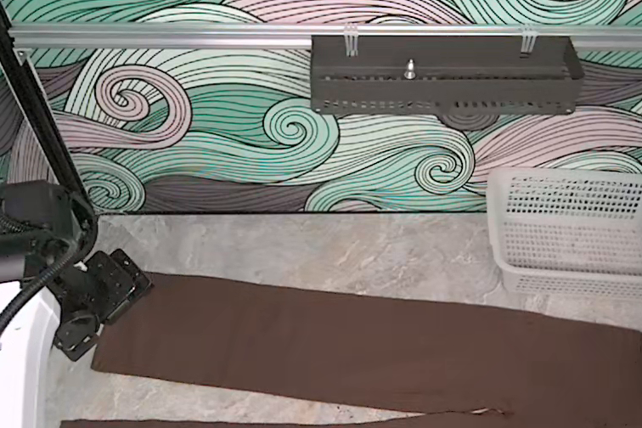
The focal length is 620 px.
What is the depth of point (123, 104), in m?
1.101
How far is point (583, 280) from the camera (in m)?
1.050
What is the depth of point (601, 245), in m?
1.193
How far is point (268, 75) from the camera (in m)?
1.058
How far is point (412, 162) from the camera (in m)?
1.214
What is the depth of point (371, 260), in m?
1.177
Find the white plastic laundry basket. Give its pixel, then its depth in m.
(554, 235), 1.216 m
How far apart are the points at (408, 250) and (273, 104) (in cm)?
37.1
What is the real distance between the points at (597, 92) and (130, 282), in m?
0.851
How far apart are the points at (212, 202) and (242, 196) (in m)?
0.070
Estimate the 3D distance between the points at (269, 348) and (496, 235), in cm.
43.9
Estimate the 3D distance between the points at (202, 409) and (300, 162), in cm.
50.3
